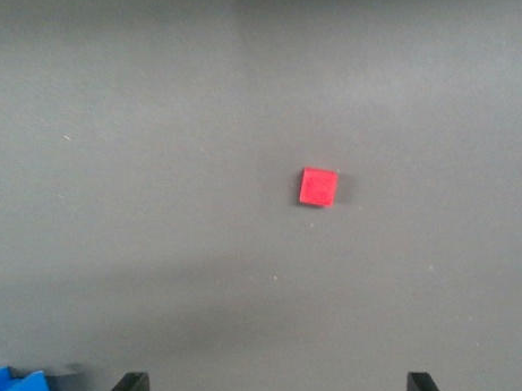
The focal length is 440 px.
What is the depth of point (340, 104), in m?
0.485
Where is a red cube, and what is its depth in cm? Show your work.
Pixel: (319, 184)
Edges: (316, 205), (321, 170)
Apparent size = sqrt((321 - 316)^2 + (205 - 170)^2) = 35 px
Physical size: about 4.0 cm
Distance = focal length * physical size / apparent size = 440 * 4.0 / 35 = 50.3 cm
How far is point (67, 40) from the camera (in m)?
0.473
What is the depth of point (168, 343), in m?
0.546
